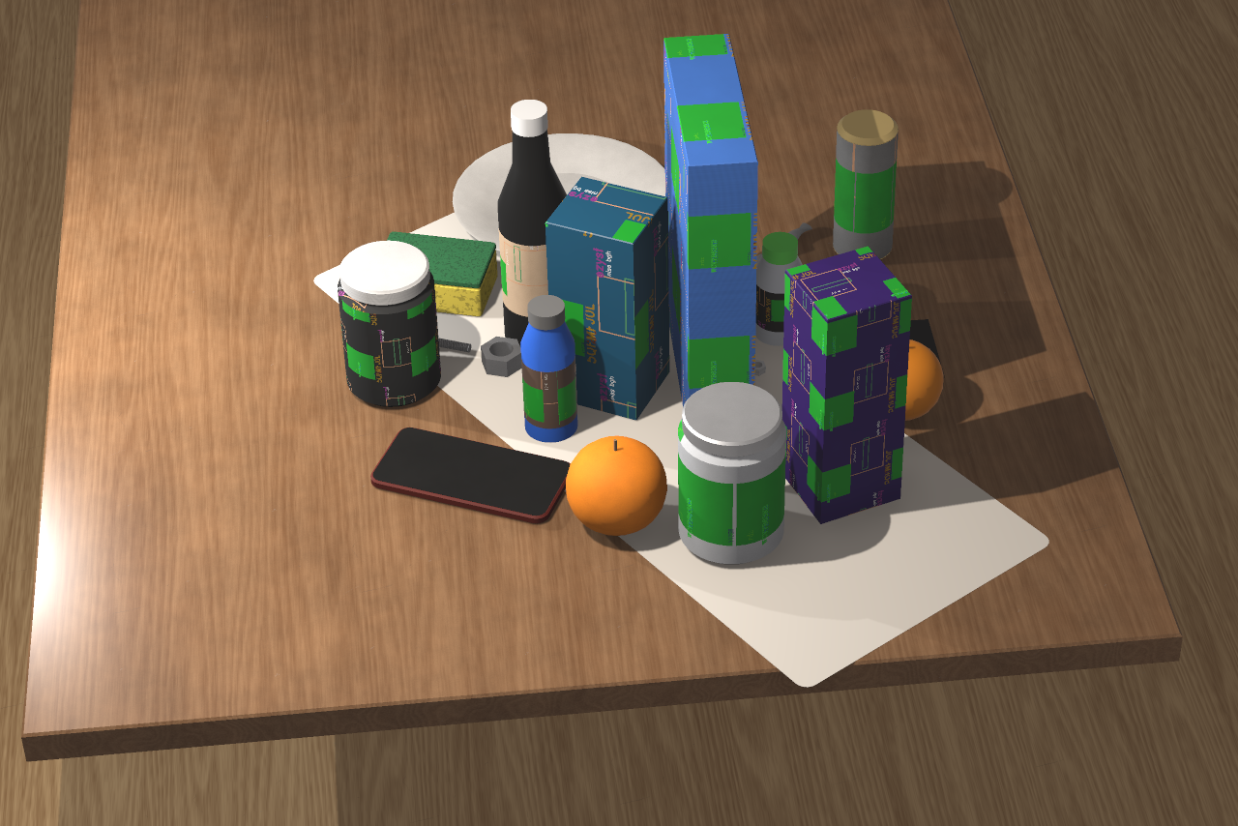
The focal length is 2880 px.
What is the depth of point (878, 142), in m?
2.48
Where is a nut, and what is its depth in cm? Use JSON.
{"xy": [501, 356], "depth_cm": 244.4}
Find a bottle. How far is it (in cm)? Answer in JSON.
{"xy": [548, 372], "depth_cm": 233.4}
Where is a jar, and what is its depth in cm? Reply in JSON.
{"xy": [731, 473], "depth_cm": 219.4}
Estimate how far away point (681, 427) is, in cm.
222.4
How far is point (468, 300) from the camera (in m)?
2.50
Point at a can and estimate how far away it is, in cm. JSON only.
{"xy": [865, 182], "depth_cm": 250.5}
